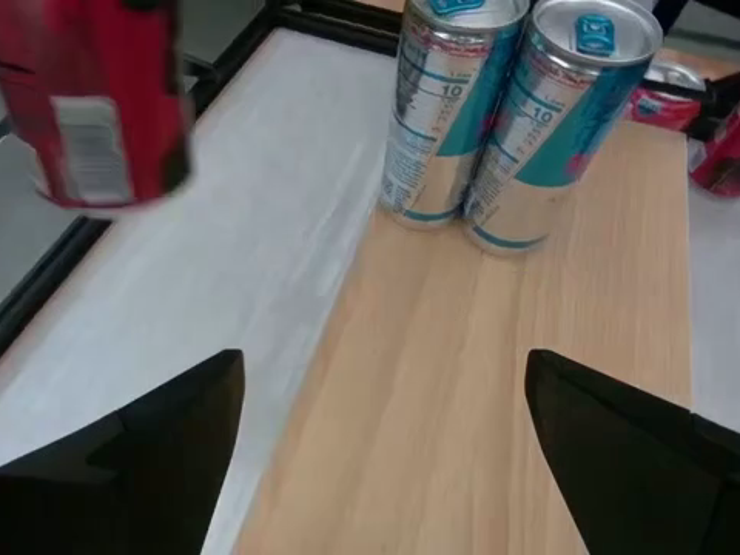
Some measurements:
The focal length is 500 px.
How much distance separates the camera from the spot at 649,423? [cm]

Approximately 7.4 cm.

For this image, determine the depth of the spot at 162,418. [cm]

The camera is 7.0 cm from the spot at 162,418.

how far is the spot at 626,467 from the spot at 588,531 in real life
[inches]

Roughly 0.7 in.

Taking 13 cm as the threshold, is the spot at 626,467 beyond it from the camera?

no

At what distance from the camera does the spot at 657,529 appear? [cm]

Close to 7.1 cm.

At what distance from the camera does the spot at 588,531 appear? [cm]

About 8.7 cm from the camera.

